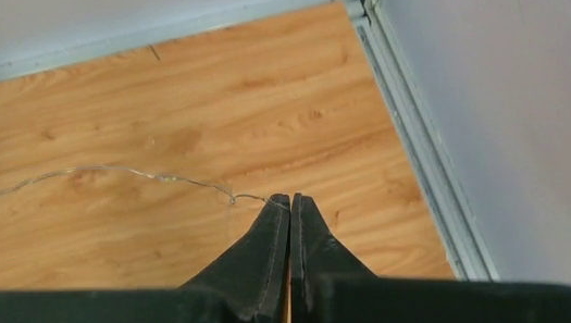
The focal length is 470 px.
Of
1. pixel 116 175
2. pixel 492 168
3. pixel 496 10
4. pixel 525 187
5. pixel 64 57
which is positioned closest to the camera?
pixel 496 10

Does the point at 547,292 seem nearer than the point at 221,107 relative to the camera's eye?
Yes

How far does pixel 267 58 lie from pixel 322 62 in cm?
7.1

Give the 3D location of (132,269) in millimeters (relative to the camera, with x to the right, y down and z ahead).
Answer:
(-163, 115, 501)

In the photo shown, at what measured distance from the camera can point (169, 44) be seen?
59.4 centimetres

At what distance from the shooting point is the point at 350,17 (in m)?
0.622

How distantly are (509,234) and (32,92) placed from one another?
57.3 cm

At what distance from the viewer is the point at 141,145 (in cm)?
54.7

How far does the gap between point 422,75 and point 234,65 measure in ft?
0.770

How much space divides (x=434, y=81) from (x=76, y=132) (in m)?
0.428

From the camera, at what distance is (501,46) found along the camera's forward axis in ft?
1.369

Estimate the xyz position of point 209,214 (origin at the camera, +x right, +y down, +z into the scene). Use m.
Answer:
(-0.084, 0.059, 0.523)

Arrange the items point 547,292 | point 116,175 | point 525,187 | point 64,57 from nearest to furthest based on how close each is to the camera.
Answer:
point 547,292 < point 525,187 < point 116,175 < point 64,57

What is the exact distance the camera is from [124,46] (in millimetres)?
589

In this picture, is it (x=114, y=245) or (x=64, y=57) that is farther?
(x=64, y=57)

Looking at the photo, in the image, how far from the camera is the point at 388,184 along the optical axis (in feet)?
1.771

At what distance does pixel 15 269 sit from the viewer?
497mm

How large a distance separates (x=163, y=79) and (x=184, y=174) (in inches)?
5.00

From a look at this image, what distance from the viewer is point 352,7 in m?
0.629

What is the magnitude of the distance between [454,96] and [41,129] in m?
0.479

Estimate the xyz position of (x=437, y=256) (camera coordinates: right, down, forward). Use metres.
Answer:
(0.168, 0.104, 0.515)

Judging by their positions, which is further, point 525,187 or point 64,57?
point 64,57

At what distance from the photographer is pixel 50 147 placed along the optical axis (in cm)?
54.3
